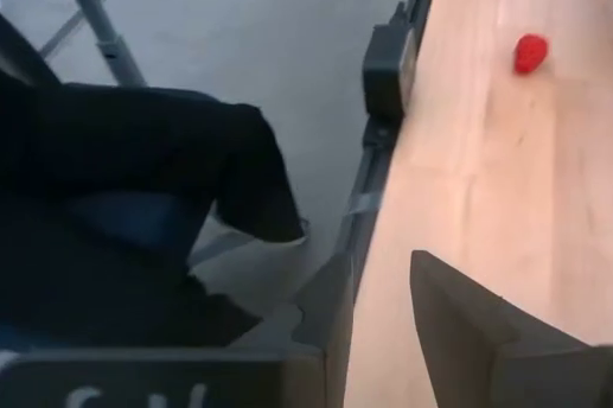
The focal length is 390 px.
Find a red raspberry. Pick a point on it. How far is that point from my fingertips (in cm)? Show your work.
Where the fingertips would meet: at (387, 261), depth: about 10.9 cm
Red raspberry: at (531, 52), depth: about 27.8 cm
Forward = object depth - fingertip depth = 27.8 - 10.9 = 16.9 cm
Right of the fingertips: about 12.2 cm
Down from the fingertips: about -12.3 cm
Total distance = sqrt(forward^2 + right^2 + down^2) = sqrt(16.9^2 + 12.2^2 + (-12.3)^2) = 24.2 cm
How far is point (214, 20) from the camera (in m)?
1.763
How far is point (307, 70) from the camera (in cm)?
150.3
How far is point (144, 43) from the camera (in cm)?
174.4
